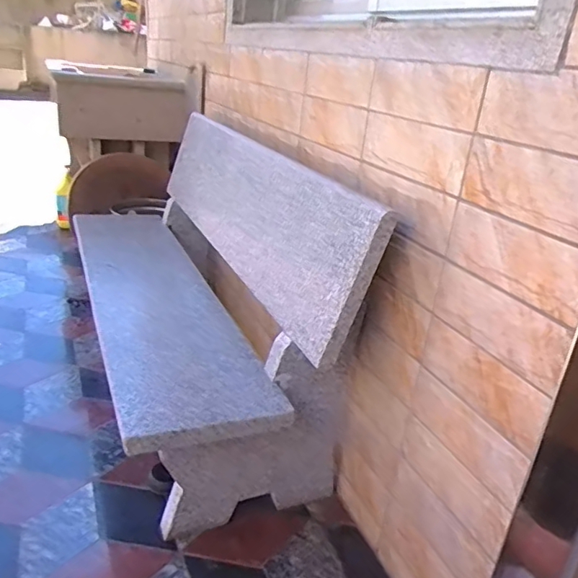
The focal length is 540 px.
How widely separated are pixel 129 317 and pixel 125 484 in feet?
1.298

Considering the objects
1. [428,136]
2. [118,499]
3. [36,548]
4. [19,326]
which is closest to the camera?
[428,136]

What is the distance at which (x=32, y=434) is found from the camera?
1436mm

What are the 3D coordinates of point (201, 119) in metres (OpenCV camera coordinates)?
(-0.302, -0.584, 1.861)

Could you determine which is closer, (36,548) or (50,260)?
(36,548)

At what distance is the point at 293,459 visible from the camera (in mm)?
1215

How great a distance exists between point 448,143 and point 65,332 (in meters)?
1.573

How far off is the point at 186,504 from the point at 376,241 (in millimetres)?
674

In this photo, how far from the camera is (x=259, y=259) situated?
1.299m

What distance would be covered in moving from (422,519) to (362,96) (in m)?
0.839

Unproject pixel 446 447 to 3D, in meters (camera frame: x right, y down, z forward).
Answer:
(0.272, 0.275, 0.932)

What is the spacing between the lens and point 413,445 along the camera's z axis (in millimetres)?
1030

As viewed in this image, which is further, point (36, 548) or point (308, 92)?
point (308, 92)

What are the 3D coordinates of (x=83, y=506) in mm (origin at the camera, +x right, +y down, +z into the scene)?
(-466, 493, 1224)

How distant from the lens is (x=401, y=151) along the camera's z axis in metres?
1.009

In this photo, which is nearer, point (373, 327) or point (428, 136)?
point (428, 136)

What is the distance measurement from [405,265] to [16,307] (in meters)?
1.716

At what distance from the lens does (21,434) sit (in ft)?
4.673

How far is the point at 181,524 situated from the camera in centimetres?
114.4

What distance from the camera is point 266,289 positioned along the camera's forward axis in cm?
123.7

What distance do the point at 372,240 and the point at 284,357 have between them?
1.040ft

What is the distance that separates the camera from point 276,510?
4.109ft

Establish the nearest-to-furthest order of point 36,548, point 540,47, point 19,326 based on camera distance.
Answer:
1. point 540,47
2. point 36,548
3. point 19,326
